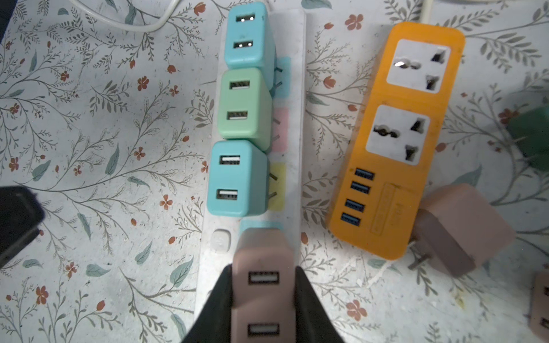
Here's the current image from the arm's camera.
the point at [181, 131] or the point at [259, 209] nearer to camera The point at [259, 209] is nearer.
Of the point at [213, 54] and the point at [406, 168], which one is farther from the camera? That would be the point at [213, 54].
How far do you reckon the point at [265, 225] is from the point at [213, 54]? Close to 18.0 cm.
